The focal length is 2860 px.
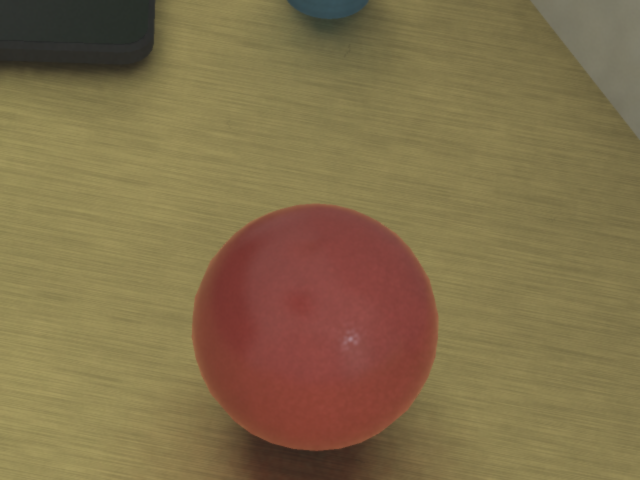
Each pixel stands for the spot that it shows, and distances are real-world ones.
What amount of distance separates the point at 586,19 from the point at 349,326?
0.188 meters

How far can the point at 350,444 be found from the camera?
769mm

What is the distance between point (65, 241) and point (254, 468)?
0.099 meters

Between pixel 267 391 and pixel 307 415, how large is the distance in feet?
0.041

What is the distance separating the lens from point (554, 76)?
897mm

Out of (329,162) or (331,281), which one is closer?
(331,281)

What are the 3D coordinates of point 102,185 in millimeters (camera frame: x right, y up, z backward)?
(-65, 16, -852)

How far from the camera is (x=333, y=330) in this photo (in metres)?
0.741

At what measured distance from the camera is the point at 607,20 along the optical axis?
2.875 ft

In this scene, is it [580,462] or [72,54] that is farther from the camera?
[72,54]

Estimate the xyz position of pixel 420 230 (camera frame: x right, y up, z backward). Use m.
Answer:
(0.030, 0.003, -0.848)

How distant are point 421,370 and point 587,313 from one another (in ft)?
0.283

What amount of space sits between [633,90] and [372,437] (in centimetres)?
15.3

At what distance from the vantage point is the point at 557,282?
0.837 m

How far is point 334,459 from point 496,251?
9.4 centimetres

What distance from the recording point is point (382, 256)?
2.472 feet

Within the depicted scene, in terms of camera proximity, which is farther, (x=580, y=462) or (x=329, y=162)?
(x=329, y=162)

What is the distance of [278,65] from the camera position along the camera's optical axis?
89.3 centimetres

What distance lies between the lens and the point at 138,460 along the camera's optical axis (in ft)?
2.565

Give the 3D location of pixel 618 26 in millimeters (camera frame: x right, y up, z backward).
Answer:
(91, 65, -871)

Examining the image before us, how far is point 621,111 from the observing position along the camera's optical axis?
886 mm
